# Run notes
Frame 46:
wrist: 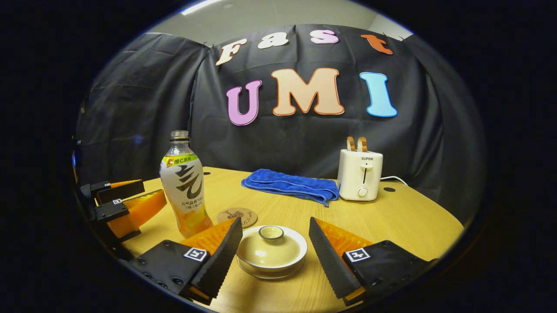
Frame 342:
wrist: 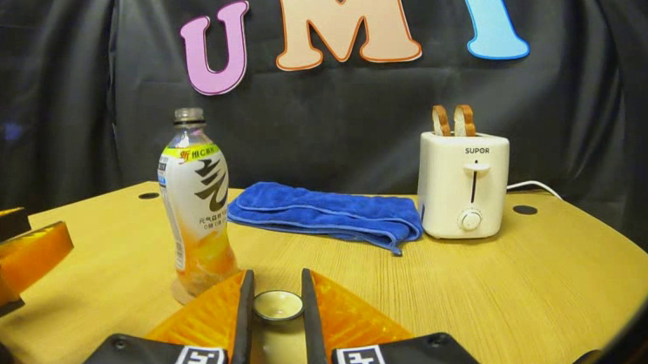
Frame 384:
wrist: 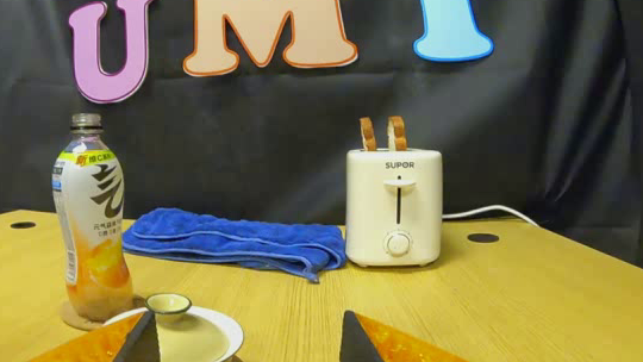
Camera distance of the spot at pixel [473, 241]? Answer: 591 millimetres
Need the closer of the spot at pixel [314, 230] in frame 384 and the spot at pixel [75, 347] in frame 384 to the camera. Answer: the spot at pixel [75, 347] in frame 384
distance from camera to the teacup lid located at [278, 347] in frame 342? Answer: 101 millimetres
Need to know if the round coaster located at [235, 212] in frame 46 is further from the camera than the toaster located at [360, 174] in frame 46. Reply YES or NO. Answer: NO
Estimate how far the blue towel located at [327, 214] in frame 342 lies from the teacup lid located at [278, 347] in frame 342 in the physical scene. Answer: 357 millimetres
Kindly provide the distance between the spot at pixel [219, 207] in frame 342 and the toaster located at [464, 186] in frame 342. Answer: 316 millimetres
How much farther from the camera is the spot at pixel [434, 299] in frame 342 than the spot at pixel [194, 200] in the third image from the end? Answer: 109 millimetres
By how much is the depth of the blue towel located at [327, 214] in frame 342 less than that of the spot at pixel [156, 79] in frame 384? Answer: 357 millimetres
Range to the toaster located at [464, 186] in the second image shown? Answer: 358 millimetres
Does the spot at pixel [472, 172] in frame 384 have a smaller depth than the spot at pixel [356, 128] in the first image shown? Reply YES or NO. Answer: NO
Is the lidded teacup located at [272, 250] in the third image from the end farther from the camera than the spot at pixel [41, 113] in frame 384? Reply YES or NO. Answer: NO
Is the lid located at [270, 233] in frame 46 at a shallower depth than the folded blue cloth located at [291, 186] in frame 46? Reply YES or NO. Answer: YES
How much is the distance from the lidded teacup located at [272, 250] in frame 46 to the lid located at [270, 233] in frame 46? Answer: 24 millimetres
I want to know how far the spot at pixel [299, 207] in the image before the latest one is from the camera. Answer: 477 millimetres
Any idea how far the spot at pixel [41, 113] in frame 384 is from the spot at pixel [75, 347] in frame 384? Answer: 1028 millimetres
